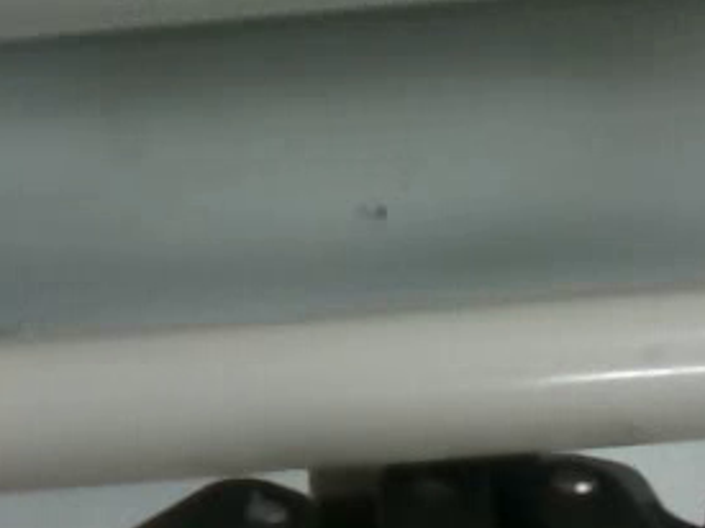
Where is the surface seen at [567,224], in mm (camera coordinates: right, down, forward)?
(53, -10, 394)

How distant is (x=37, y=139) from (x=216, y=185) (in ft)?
0.165

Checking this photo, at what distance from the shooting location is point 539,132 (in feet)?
1.334

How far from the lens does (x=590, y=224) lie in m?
0.394

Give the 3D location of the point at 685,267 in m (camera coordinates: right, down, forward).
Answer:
(0.080, 0.000, 0.389)

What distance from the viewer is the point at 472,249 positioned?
1.278ft

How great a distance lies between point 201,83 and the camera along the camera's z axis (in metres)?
0.412

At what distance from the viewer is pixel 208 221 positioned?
0.391m

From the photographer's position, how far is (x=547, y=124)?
1.339ft

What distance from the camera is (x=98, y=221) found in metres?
0.390

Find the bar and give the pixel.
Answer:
(183, 406)

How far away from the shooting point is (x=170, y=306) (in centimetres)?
37.9
